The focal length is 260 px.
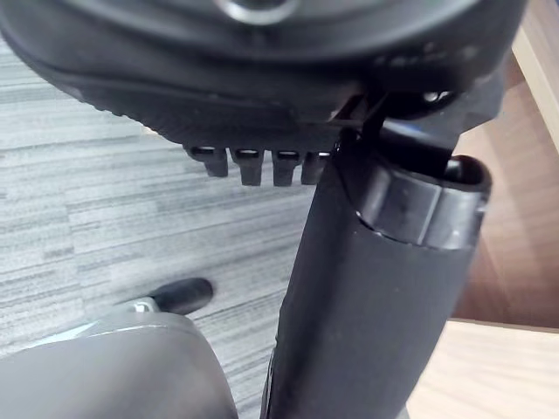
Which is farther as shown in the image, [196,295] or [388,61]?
[196,295]

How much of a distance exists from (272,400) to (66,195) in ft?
2.20

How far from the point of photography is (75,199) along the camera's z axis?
55.0 centimetres

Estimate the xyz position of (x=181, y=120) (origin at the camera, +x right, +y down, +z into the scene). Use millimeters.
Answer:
(-28, -26, 66)

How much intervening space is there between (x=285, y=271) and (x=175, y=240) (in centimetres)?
26.2

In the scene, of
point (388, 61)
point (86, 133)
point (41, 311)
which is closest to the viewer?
point (388, 61)

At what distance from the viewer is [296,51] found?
4.2cm

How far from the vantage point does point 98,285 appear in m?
0.53

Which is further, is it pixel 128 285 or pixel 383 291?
pixel 128 285

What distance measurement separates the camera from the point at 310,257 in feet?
0.20

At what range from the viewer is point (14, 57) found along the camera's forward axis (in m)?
0.57

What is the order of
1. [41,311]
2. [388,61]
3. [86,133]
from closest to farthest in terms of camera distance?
[388,61]
[41,311]
[86,133]

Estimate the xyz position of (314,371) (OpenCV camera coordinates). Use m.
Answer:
(0.006, 0.035, 0.062)

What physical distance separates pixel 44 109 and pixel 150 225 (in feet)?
1.13

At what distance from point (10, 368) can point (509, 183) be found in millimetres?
901

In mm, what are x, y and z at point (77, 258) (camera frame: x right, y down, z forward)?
(-431, 72, 529)

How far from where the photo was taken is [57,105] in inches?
22.73

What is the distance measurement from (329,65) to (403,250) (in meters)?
0.04

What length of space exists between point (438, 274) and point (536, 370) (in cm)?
45.7

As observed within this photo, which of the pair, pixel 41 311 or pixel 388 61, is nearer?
pixel 388 61

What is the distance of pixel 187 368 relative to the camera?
0.508ft

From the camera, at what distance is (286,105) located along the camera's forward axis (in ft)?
0.18

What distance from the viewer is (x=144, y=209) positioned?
58.4 centimetres
